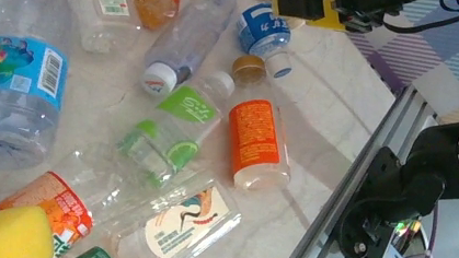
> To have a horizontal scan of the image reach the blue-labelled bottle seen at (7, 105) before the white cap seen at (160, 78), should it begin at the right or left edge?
left
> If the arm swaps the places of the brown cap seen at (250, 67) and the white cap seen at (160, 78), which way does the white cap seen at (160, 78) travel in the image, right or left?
right
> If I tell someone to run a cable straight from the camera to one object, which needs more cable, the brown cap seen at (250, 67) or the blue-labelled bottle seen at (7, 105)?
the brown cap
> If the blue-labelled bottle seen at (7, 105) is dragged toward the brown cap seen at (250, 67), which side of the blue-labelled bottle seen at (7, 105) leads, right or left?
right
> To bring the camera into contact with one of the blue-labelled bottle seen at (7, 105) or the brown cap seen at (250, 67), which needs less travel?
the blue-labelled bottle
